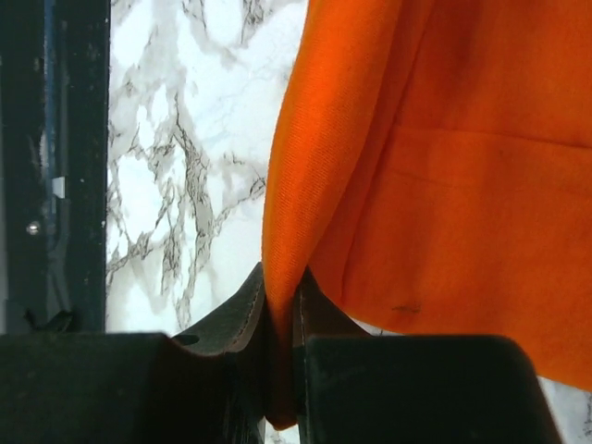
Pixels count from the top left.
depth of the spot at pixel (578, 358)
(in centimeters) Around 13.7 cm
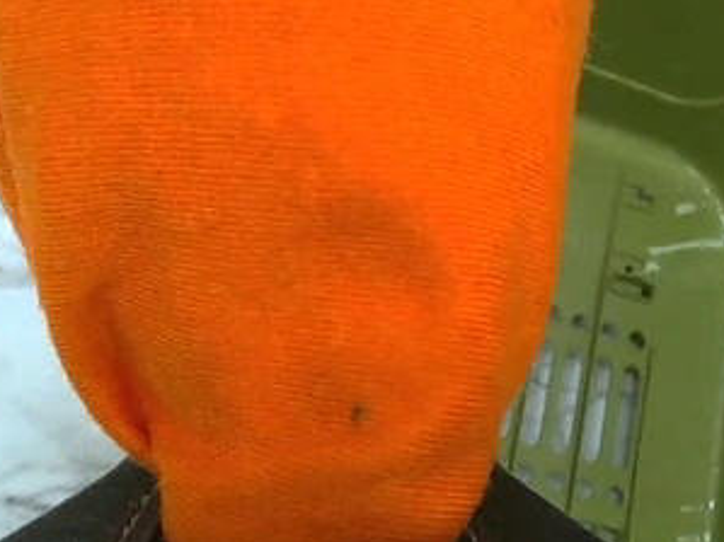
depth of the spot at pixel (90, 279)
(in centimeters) Around 8.4 cm
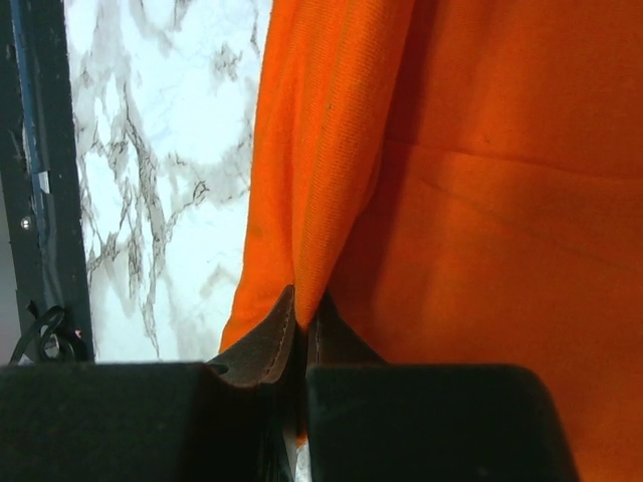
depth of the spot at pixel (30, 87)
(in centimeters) Around 27.3 cm
